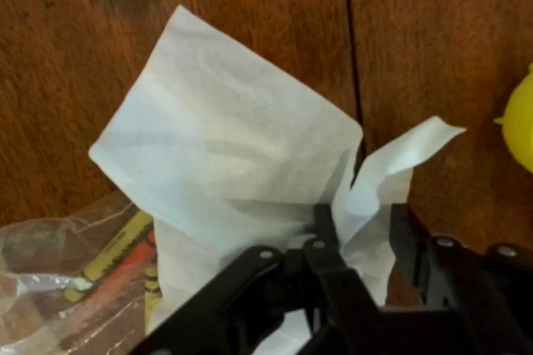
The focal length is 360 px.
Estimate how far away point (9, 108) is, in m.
0.144
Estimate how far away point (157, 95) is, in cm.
14.3
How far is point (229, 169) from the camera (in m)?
0.151
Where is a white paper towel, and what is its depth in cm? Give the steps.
Location: (226, 146)
Opposite edges: (100, 137), (392, 263)
Apparent size = sqrt((392 - 100)^2 + (263 - 137)^2) = 318 px
Real size ≈ 13.7 cm
Distance from the camera = focal length * real size / apparent size = 360 * 13.7 / 318 = 15.5 cm
